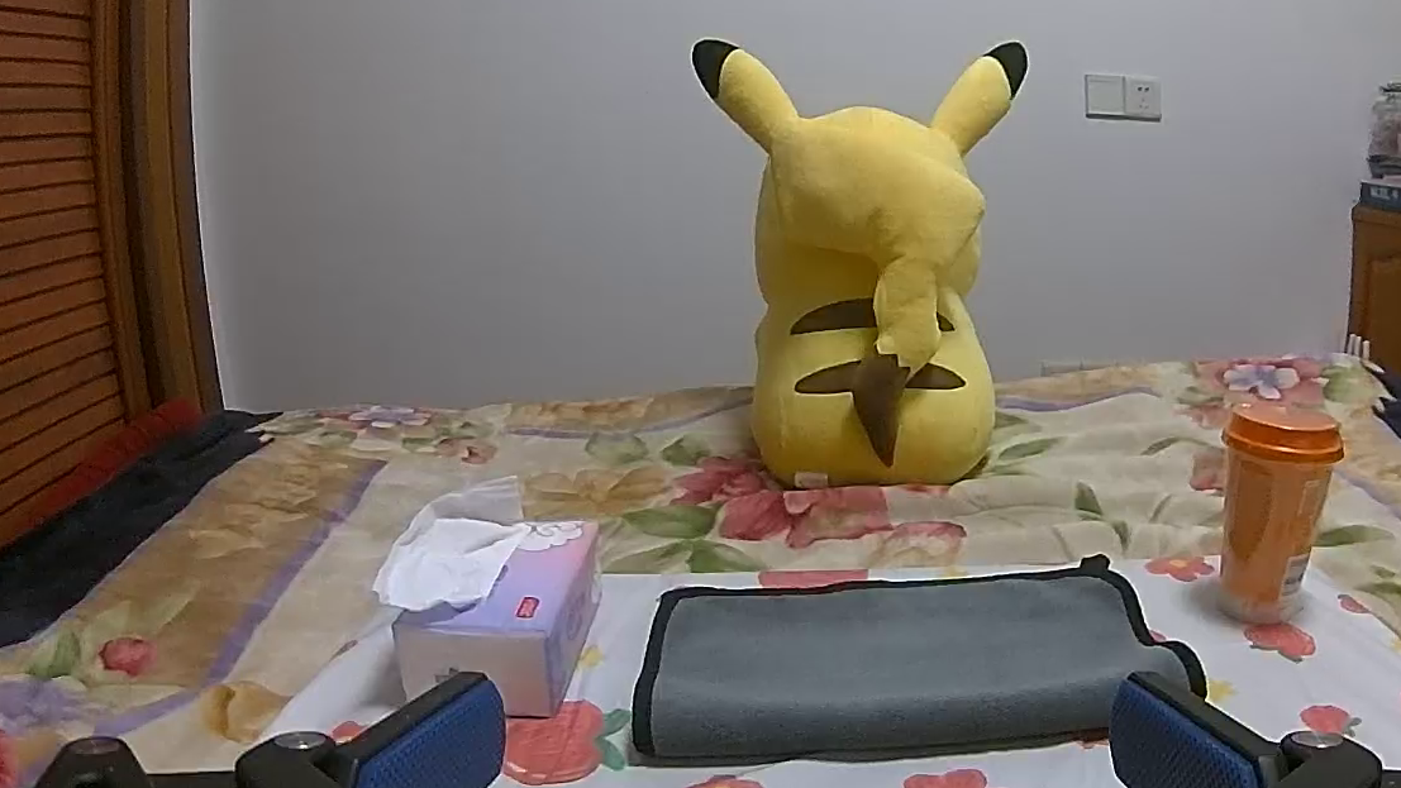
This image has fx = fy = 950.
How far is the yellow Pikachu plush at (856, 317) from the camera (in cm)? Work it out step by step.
Real size ≈ 35.3 cm
Opposite edges: (855, 485), (858, 107)
Size in the image = √((858 − 855)² + (485 − 107)²) = 378 px
Depth = focal length × real size / size in the image = 950 × 35.3 / 378 = 88.7 cm
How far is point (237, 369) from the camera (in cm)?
180.5
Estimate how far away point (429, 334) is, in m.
1.823
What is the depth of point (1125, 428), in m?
1.017
